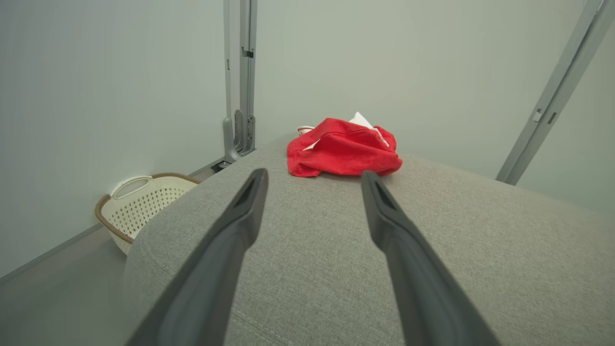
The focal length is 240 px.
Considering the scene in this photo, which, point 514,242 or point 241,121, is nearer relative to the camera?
point 514,242

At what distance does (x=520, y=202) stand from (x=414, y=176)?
181 millimetres

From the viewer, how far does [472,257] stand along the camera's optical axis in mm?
266

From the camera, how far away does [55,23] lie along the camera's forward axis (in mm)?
383

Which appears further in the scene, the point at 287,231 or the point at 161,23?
the point at 161,23

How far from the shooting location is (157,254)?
0.752 ft

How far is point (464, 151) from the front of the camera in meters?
0.73

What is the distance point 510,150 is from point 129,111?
1.06 metres

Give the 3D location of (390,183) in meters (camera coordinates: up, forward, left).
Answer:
(-0.028, 0.381, -0.137)

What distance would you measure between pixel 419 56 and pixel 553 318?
25.06 inches

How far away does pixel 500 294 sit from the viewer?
22.9 centimetres

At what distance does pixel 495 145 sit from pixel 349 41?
1.781 feet

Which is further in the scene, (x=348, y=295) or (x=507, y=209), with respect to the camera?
(x=507, y=209)

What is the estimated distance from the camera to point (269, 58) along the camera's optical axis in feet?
2.50

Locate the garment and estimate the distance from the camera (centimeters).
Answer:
(343, 149), 38.4 centimeters

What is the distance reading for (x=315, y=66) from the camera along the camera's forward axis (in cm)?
73.2

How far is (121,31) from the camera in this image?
0.49 m

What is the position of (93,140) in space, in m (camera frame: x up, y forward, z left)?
(0.059, 0.512, 0.483)
